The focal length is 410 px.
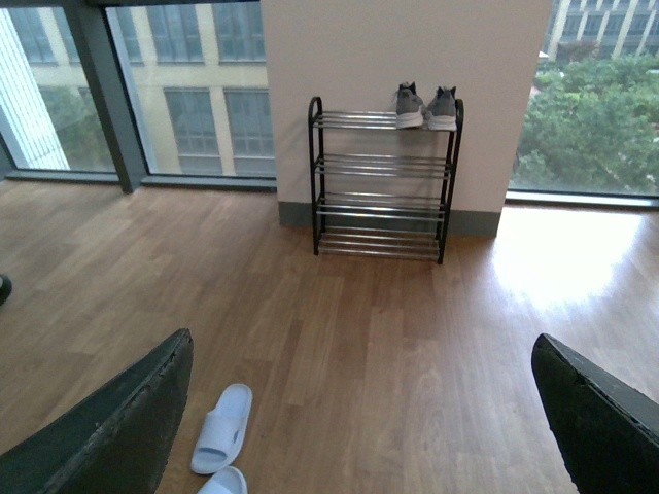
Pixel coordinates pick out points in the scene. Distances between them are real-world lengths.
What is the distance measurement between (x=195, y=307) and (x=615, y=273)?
144.4 cm

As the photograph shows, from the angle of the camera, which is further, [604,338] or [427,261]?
[427,261]

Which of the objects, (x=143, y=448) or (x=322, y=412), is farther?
(x=322, y=412)

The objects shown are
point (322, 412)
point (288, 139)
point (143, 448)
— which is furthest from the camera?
point (288, 139)

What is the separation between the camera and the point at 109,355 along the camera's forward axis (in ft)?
3.639

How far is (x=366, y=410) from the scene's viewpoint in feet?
3.184

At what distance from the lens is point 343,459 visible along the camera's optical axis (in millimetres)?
870

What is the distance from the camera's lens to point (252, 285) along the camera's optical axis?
1.370m

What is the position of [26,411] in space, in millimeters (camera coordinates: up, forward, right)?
(-379, 965, -721)

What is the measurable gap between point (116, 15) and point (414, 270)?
166.0 centimetres

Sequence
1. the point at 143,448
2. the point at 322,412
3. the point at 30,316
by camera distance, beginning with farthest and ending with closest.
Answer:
the point at 30,316, the point at 322,412, the point at 143,448

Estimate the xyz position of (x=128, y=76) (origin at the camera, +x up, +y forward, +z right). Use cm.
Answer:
(80.6, 186.8, -92.7)

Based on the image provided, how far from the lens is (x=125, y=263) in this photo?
1.477 metres

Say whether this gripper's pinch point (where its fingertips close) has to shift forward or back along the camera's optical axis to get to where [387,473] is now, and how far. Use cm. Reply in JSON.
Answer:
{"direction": "forward", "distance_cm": 74.2}

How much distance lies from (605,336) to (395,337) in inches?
24.00

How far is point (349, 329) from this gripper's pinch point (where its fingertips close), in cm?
111.5

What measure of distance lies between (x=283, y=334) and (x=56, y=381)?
59.0 cm

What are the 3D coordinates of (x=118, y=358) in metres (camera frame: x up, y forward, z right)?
(-0.288, 1.098, -0.569)

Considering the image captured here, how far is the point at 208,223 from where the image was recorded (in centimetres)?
173.8

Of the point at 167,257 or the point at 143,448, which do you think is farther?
the point at 167,257

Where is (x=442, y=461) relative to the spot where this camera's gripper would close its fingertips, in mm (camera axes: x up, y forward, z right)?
(-424, 765, 231)

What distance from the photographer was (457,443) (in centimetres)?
89.9

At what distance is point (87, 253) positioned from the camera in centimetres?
153.7

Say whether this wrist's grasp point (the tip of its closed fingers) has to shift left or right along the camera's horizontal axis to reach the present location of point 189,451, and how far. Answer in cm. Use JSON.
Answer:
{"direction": "left", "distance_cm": 31.0}

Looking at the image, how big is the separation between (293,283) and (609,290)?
41.37 inches

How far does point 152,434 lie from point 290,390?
98.8 cm

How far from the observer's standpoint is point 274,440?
0.904m
